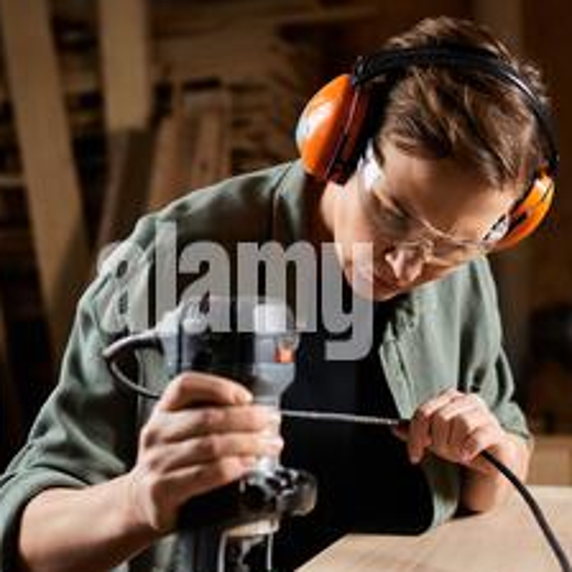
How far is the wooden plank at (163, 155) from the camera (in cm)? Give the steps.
Opposite edges: (169, 114), (161, 207)
Physical size ≈ 31.6 cm
Size in pixels = √((169 − 161)² + (207 − 114)²) = 93 px
Focal length ≈ 960 px
Depth = focal length × physical size ÷ size in pixels = 960 × 31.6 ÷ 93 = 326.2 cm
